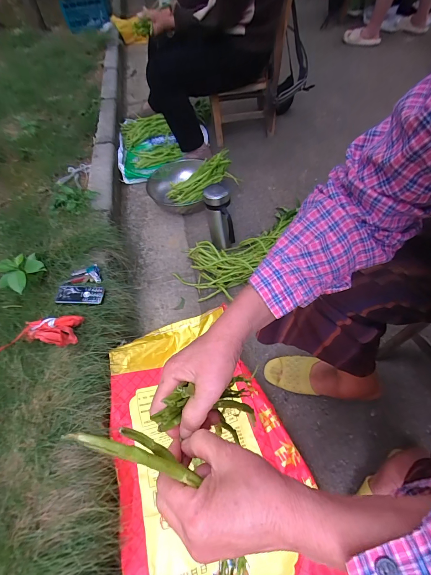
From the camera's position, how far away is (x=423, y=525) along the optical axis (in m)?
0.19

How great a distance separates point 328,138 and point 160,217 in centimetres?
90.0

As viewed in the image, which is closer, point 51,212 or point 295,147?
point 51,212

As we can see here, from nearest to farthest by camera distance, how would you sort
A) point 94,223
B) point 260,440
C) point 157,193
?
point 260,440 < point 94,223 < point 157,193

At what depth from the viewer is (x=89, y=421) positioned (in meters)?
0.60

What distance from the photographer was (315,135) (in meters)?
1.39

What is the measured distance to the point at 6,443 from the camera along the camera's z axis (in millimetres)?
597

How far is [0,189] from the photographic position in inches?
54.39

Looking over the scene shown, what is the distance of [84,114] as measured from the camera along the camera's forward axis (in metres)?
1.66

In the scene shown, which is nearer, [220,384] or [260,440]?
[220,384]

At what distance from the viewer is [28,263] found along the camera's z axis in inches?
33.26

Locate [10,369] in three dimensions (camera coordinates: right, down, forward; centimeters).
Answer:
(-52.9, 21.2, 73.3)

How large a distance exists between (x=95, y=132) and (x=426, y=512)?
173.1cm

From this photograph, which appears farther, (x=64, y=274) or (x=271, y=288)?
(x=64, y=274)

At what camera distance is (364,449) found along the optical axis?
2.100ft

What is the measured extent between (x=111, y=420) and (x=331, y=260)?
595mm

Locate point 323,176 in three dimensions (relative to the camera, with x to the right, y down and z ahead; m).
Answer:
(0.472, -0.486, 1.245)

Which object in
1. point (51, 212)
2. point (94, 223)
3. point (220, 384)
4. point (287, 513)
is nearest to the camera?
point (287, 513)

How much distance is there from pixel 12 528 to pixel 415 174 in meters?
0.82

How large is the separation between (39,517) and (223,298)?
25.63 inches

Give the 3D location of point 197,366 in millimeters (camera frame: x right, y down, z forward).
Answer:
(-18, 81, 292)

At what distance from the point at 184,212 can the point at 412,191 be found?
96.3cm

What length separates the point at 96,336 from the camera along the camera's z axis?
0.69 m
